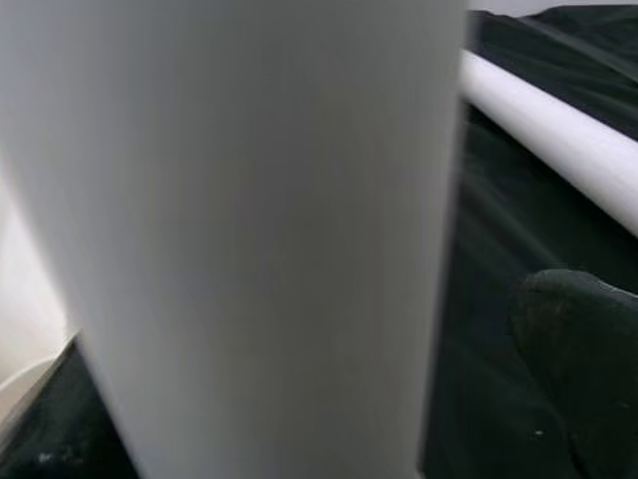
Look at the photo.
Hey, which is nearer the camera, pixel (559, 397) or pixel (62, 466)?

Of pixel (559, 397) and pixel (62, 466), the one in front from the camera's view is pixel (62, 466).

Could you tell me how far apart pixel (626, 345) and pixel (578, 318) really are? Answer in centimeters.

Measured point to point, pixel (626, 345) and pixel (578, 318) are 1.0 centimetres apart.

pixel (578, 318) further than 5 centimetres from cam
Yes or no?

Yes.

